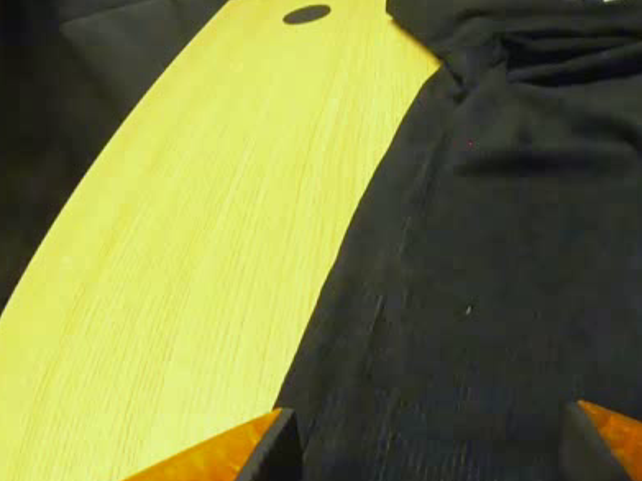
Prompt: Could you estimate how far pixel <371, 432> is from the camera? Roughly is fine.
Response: 16 centimeters

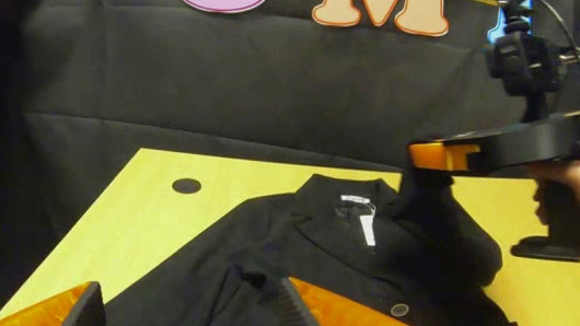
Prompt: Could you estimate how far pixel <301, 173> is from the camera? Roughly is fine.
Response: 67 centimeters

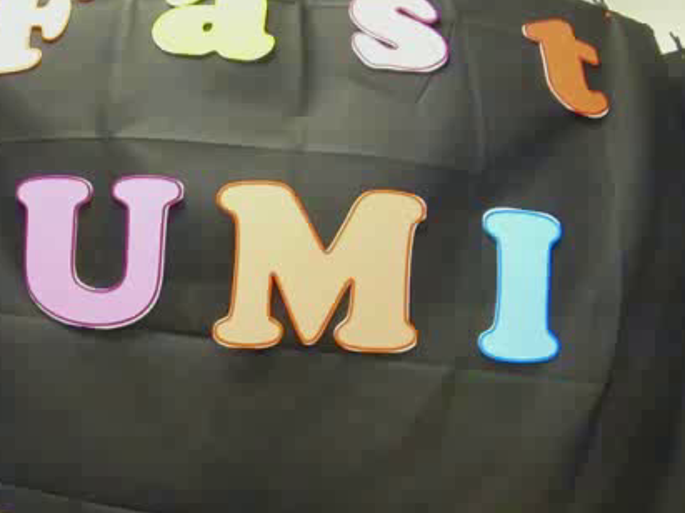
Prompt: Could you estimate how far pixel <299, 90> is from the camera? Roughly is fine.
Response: 91 centimeters

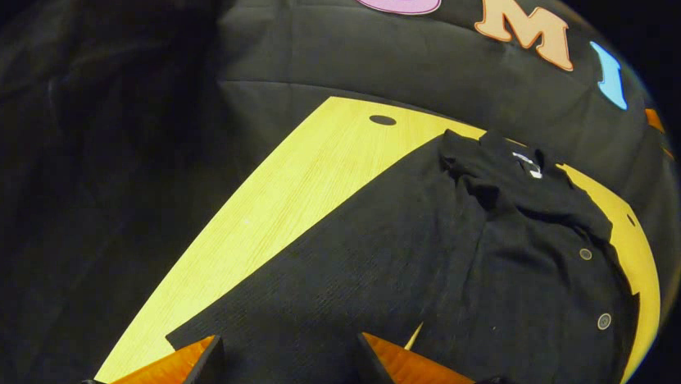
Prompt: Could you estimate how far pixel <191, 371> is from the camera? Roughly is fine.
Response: 7 centimeters

